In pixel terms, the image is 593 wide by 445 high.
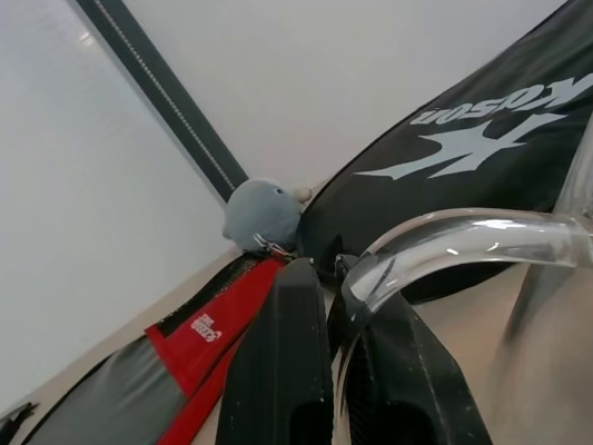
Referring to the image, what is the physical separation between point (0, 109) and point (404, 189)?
59.3 centimetres

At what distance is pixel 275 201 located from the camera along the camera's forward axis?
0.38 metres

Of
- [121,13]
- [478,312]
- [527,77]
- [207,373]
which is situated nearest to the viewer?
[478,312]

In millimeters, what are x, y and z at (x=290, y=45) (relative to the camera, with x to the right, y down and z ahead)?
(-9, -269, 670)

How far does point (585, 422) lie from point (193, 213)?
634mm

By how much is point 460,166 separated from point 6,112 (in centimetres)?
62.3

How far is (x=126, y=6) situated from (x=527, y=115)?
1.842ft

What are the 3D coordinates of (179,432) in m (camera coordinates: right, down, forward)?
(-0.072, 0.129, 0.262)

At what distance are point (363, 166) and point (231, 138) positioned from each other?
334 millimetres

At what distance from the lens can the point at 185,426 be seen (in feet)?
0.87

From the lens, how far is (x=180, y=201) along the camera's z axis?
70.4 cm

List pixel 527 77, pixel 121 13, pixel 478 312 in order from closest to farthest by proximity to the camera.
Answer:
pixel 478 312, pixel 527 77, pixel 121 13

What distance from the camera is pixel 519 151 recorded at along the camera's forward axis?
0.27m

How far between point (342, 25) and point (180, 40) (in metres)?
0.24

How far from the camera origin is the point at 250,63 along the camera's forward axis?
2.193 feet

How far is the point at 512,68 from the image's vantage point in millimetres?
393

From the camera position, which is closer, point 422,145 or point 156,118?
point 422,145

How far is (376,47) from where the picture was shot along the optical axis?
69.4cm

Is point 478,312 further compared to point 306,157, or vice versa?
point 306,157

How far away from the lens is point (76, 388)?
1.256ft

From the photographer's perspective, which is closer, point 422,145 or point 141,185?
point 422,145

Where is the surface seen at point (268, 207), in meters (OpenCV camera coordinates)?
(-0.024, -0.013, 0.381)

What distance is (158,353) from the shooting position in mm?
343
